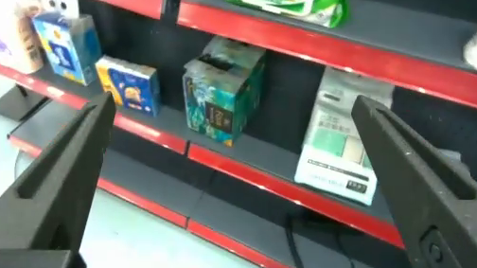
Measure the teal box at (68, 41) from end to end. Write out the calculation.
Physical span ≈ 18.9 cm
Edge pixels: (61, 14), (80, 84)
Apparent span = √((80 − 61)² + (84 − 14)²) = 73 px
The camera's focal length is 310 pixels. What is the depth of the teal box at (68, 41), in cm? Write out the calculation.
Distance = focal length × physical span ÷ apparent span = 310 × 18.9 ÷ 73 = 80.3 cm
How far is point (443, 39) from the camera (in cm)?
45.2
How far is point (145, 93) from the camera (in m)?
0.780
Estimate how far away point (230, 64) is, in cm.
70.4
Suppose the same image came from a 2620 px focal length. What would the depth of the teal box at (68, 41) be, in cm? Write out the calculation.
Distance = focal length × physical span ÷ apparent span = 2620 × 18.9 ÷ 73 = 678.3 cm
